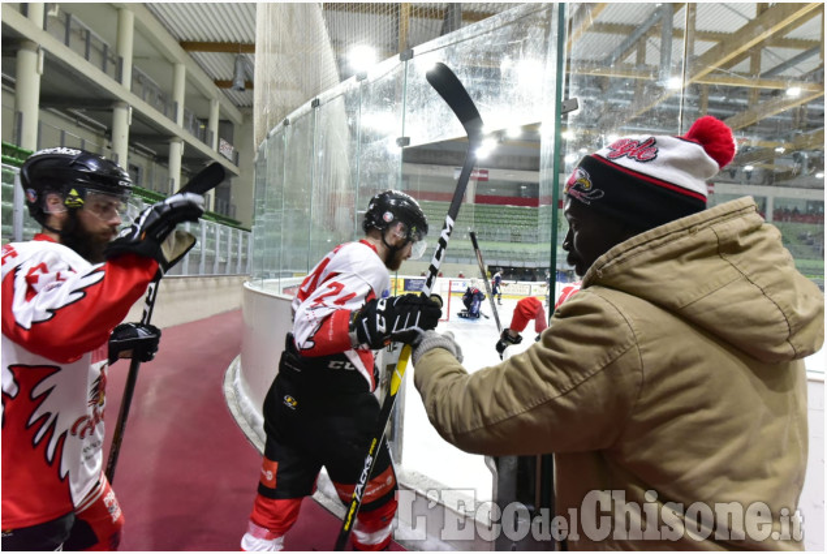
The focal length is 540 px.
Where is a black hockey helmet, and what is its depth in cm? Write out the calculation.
Pixel: (70, 177)
Edge pixels: (20, 180), (128, 176)
Size in pixels = sqrt((128 - 20)**2 + (180 - 176)**2) = 108 px
True size ~ 27.3 cm
Distance = focal length * true size / size in pixels = 540 * 27.3 / 108 = 136.5 cm
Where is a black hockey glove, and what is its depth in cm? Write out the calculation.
Pixel: (160, 231)
Edge pixels: (107, 258), (203, 204)
Size in pixels = sqrt((203 - 107)**2 + (258 - 204)**2) = 110 px
True size ~ 24.2 cm
Distance = focal length * true size / size in pixels = 540 * 24.2 / 110 = 118.8 cm
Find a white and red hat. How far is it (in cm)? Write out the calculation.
Pixel: (654, 174)
Edge pixels: (564, 193), (735, 149)
Size in pixels = sqrt((735 - 564)**2 + (193 - 149)**2) = 177 px
True size ~ 30.6 cm
Distance = focal length * true size / size in pixels = 540 * 30.6 / 177 = 93.4 cm
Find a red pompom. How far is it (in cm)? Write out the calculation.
Pixel: (713, 138)
Edge pixels: (696, 121), (732, 158)
Size in pixels = sqrt((732 - 696)**2 + (158 - 121)**2) = 52 px
True size ~ 9.4 cm
Distance = focal length * true size / size in pixels = 540 * 9.4 / 52 = 97.6 cm
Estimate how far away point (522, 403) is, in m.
0.868
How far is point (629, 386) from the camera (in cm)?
81.5
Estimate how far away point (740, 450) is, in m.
0.833
